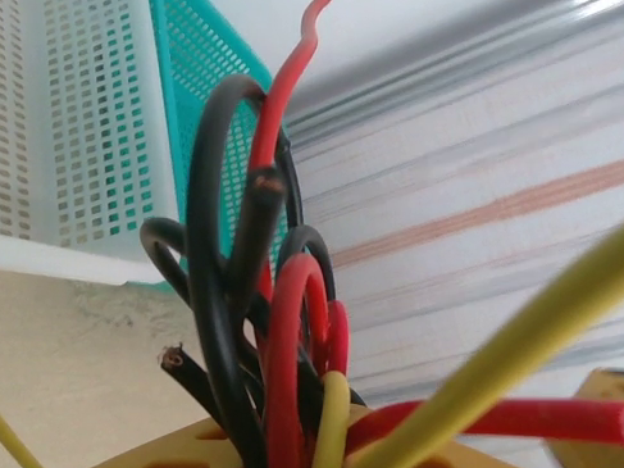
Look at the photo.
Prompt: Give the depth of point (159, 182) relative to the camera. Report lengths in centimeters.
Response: 37.3 centimeters

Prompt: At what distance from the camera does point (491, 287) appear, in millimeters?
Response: 748 millimeters

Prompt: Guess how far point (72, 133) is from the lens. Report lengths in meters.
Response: 0.397 meters

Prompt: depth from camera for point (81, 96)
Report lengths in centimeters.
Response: 40.5 centimeters

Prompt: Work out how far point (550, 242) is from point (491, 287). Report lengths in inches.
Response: 4.1 inches

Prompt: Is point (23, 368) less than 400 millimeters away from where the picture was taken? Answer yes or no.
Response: Yes

